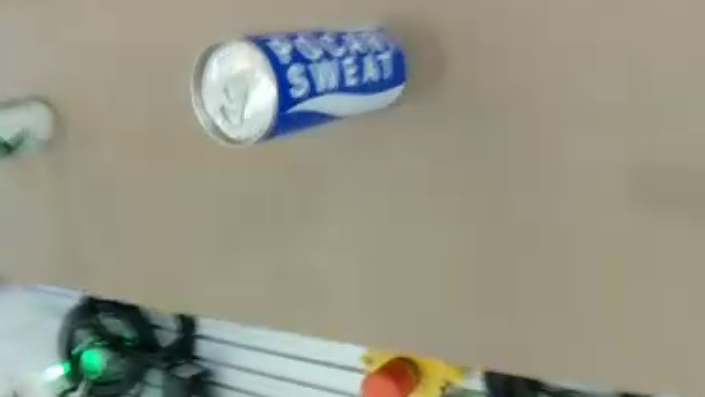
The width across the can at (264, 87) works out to 1.9 in.
